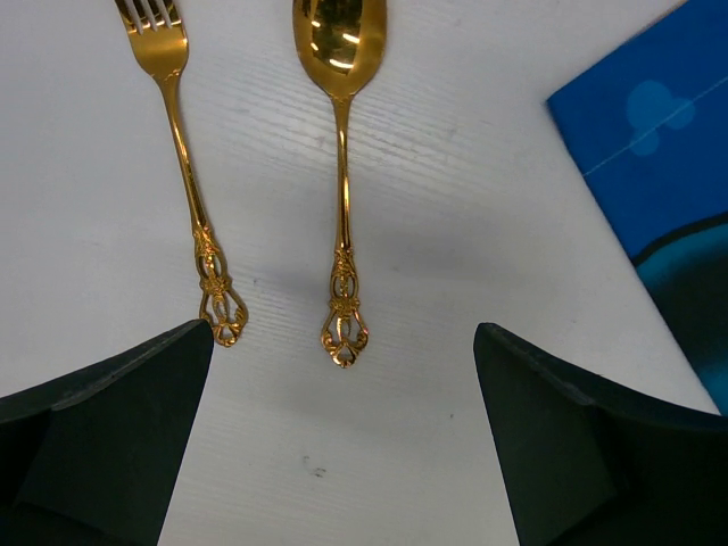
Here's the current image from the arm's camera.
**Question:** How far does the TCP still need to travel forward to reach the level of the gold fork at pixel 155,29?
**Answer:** about 14 centimeters

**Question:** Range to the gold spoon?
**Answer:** about 19 centimeters

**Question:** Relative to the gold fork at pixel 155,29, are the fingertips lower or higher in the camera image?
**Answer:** lower

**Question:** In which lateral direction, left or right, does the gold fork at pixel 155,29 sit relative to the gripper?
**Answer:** left

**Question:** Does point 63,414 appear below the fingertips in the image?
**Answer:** yes

